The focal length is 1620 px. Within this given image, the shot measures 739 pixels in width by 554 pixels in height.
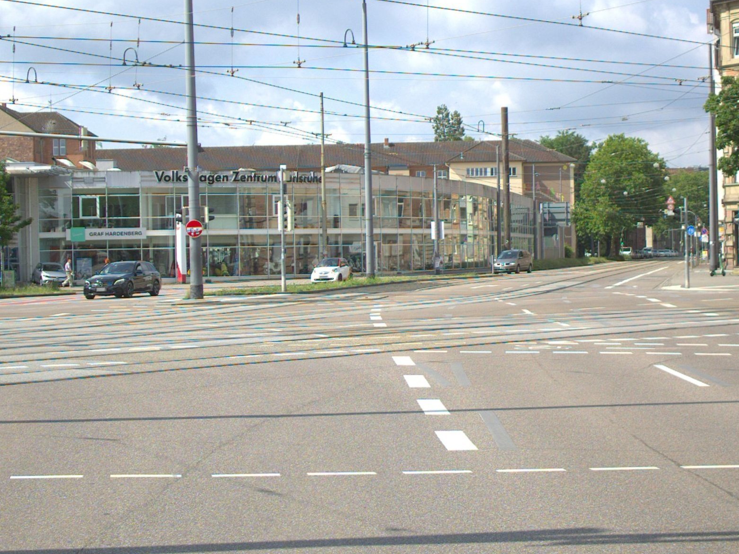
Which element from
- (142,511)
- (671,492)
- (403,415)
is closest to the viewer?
(142,511)

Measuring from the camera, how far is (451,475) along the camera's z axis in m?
12.0

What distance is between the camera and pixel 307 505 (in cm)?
1046

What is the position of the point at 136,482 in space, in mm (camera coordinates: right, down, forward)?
(-1629, 1430, 11339)

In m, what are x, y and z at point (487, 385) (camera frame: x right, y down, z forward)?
(1.40, 1.29, 19.34)

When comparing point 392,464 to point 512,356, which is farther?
point 512,356

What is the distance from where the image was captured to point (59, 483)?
11.4 m

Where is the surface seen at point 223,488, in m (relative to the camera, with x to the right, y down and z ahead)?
(-0.99, 1.43, 11.05)

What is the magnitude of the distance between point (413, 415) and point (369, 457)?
3364mm

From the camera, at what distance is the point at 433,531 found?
9.46m

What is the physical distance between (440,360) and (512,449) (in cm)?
927

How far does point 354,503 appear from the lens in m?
10.5

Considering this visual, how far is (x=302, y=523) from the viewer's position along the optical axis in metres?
9.66

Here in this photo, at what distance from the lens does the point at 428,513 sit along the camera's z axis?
398 inches

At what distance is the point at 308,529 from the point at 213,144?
47181 mm

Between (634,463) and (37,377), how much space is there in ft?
31.8

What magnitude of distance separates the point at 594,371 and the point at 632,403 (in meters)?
3.76

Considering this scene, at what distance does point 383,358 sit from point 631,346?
4670mm

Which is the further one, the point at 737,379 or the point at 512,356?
the point at 512,356

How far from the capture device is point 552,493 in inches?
434

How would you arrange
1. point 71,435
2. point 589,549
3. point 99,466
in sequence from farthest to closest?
point 71,435 > point 99,466 > point 589,549

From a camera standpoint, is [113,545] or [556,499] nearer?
[113,545]

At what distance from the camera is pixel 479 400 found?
1773cm
